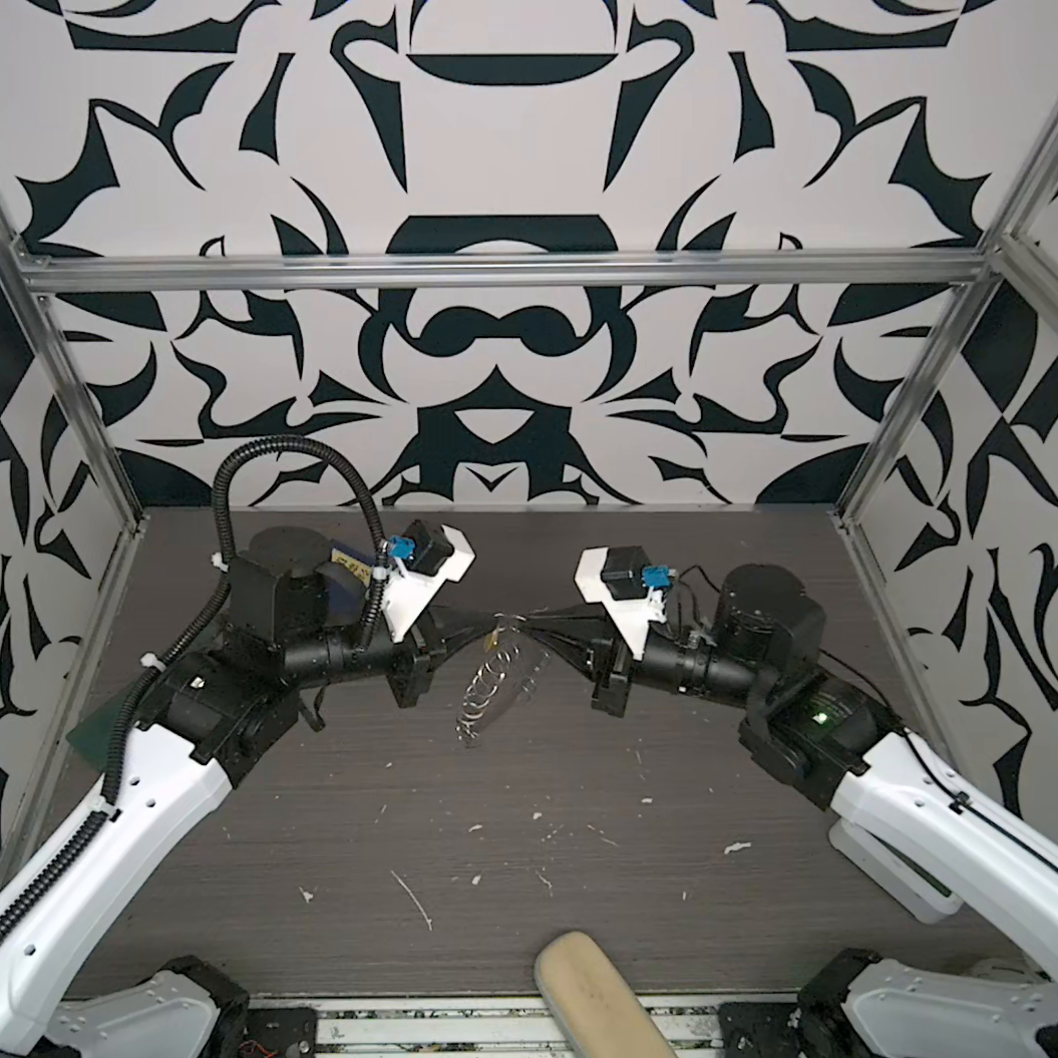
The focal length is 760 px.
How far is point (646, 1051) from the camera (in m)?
0.73
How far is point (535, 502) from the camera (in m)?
1.27
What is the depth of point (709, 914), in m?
0.84
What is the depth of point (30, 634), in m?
1.00
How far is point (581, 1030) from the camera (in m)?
0.73
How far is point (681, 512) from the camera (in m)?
1.22
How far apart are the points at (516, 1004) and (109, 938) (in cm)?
48.2
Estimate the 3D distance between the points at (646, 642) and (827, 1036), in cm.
38.9
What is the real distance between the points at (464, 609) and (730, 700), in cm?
22.0
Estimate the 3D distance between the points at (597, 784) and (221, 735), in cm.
57.6
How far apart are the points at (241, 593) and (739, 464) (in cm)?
94.3
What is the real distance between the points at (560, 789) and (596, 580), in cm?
45.9
